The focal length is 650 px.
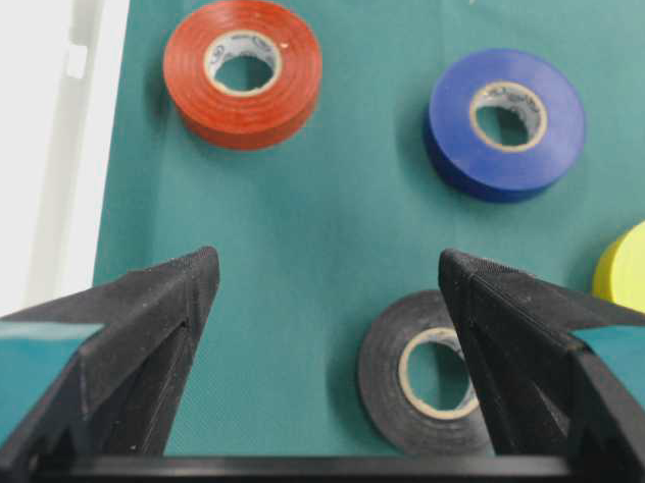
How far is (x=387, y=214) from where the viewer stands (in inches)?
12.03

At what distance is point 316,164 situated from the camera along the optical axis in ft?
1.02

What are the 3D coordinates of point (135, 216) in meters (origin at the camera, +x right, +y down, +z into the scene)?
(-0.086, -0.011, 0.296)

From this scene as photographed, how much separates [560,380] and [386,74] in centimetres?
26.0

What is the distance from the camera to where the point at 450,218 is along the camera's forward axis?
30.7cm

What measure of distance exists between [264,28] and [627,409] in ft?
0.88

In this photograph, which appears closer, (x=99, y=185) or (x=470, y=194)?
(x=99, y=185)

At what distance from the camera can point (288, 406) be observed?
0.27m

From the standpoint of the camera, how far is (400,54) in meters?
0.34

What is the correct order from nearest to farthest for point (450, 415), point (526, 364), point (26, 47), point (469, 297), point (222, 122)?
point (526, 364) < point (469, 297) < point (450, 415) < point (222, 122) < point (26, 47)

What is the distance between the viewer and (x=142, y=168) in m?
0.30

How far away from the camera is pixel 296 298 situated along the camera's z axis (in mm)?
290

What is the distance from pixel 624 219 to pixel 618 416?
25.4 centimetres

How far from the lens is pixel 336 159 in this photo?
0.31 meters

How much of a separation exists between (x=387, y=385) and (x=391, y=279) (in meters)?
0.05

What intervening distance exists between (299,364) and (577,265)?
0.449 feet

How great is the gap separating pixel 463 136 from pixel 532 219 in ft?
0.17

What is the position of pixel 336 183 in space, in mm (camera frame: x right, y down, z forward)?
(7, -27, 309)

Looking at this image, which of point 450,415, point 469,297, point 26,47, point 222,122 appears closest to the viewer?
point 469,297

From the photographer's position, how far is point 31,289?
0.923 feet

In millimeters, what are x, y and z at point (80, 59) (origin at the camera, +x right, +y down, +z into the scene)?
(-121, -91, 320)

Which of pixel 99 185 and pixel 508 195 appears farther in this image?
pixel 508 195

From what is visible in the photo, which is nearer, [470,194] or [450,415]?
[450,415]
